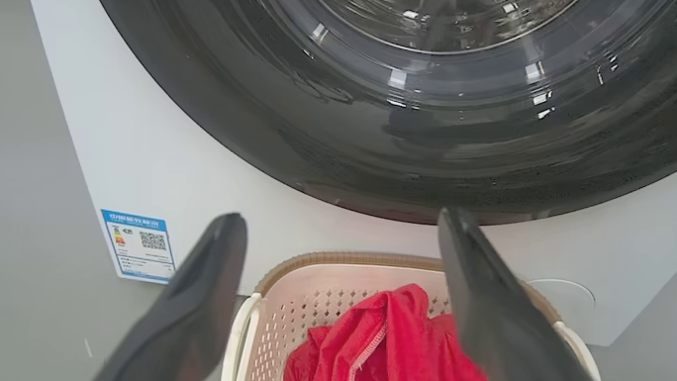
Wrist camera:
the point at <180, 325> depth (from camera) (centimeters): 7.8
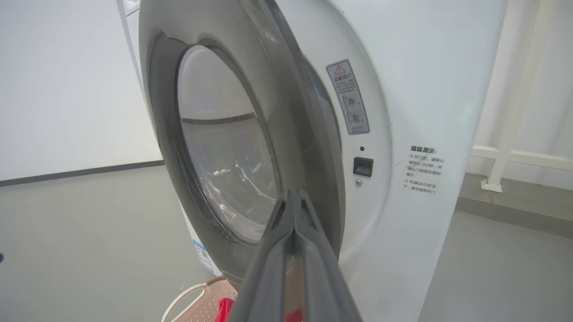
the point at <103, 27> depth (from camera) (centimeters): 133.4
